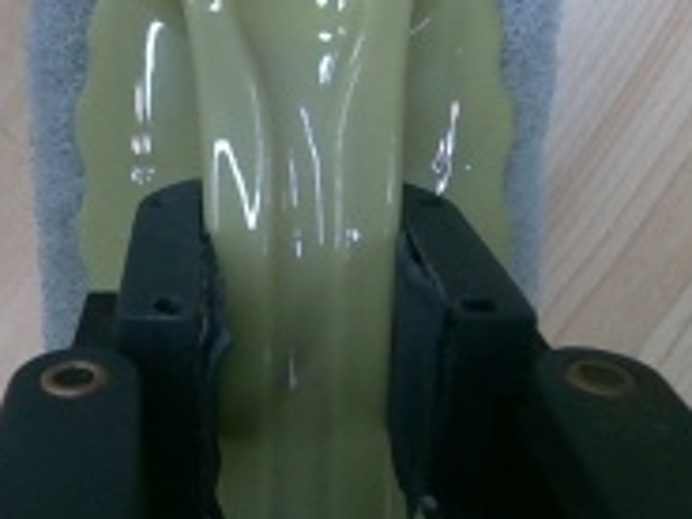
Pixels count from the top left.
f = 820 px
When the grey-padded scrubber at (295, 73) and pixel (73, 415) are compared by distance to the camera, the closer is pixel (73, 415).
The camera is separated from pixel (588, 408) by 7.3 cm.
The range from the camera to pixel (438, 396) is 8.3 cm.
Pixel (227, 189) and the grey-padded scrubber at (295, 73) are 1.5 cm apart.
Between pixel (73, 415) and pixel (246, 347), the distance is 2.8 cm.
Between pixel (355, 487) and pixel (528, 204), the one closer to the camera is pixel (355, 487).
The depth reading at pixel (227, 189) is 8.9 cm.
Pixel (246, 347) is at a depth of 9.1 cm.
